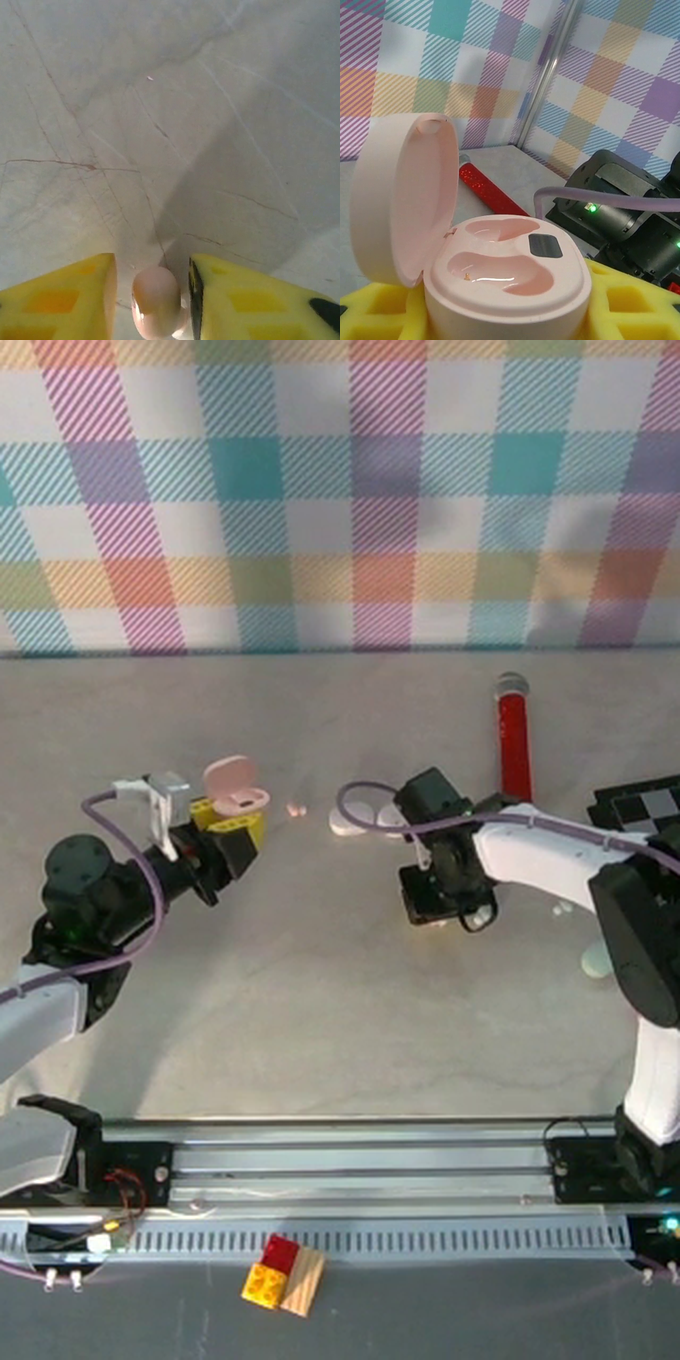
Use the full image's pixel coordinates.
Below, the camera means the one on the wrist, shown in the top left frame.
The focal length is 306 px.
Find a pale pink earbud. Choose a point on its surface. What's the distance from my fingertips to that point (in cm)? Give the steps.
Where the fingertips would meet: pixel (152, 269), depth: about 9.3 cm
Pale pink earbud: pixel (156, 303), depth: about 8.8 cm
Forward = object depth - fingertip depth = 8.8 - 9.3 = -0.5 cm
Right of the fingertips: about 0.1 cm
Down from the fingertips: about 0.8 cm
Straight-line distance = sqrt(forward^2 + right^2 + down^2) = sqrt((-0.5)^2 + 0.1^2 + 0.8^2) = 0.9 cm
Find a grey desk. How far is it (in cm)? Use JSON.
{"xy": [136, 84], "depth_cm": 8.3}
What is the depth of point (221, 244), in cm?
9.3
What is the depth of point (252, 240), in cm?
9.2
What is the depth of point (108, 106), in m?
0.086
